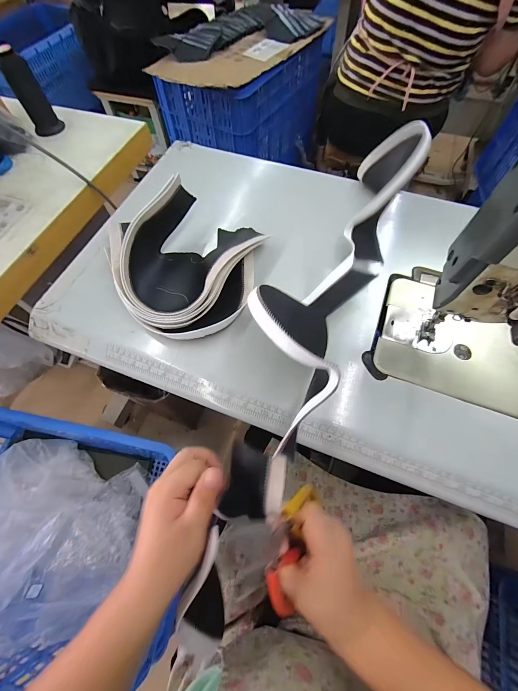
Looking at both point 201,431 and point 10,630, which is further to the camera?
point 201,431

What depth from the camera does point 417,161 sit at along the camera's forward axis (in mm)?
405

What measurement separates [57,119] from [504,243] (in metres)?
0.829

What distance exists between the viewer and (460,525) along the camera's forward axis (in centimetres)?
44.6

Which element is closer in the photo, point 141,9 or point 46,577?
point 46,577

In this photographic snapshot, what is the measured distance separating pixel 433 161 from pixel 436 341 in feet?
7.434

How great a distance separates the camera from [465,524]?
1.473 feet

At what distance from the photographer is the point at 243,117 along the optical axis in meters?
0.997

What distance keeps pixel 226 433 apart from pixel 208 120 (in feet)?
3.745

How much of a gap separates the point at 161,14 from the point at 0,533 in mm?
1959

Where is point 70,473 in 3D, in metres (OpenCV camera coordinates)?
(-0.476, 0.324, 0.719)

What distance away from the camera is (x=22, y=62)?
53.5cm

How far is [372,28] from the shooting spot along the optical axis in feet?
2.632

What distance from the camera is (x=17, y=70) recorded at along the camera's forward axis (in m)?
0.538

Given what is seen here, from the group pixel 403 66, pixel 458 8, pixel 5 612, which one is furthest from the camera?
pixel 403 66

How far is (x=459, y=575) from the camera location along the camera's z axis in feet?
1.368

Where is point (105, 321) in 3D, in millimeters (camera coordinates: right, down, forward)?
(-235, -36, 438)

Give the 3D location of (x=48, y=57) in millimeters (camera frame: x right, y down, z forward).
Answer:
(-1003, -1371, 1385)

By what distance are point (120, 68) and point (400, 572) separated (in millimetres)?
1953

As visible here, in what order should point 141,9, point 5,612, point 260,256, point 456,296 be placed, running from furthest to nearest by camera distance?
1. point 141,9
2. point 5,612
3. point 260,256
4. point 456,296

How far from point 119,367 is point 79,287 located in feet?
0.497

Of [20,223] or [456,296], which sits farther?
[20,223]

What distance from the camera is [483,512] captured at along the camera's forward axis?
0.341m
